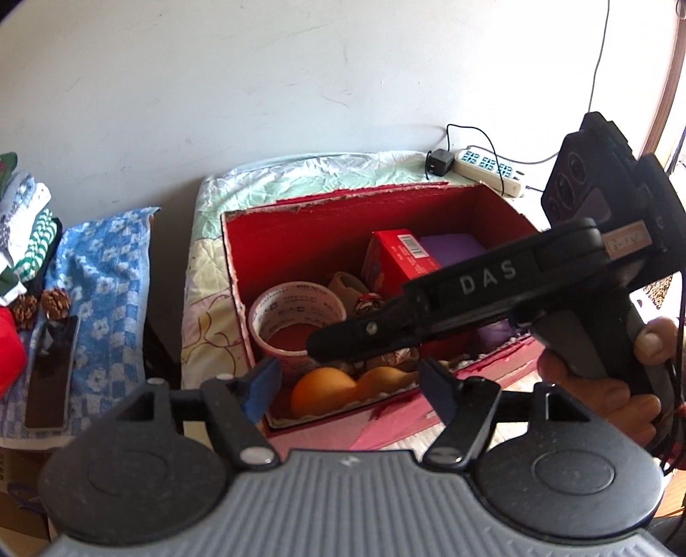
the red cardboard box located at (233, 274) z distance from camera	20.0 centimeters
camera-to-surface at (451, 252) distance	34.3 centimeters
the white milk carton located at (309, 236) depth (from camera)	not in view
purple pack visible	yes
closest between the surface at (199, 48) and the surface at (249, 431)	the surface at (249, 431)
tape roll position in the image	(296, 317)
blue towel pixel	(107, 279)
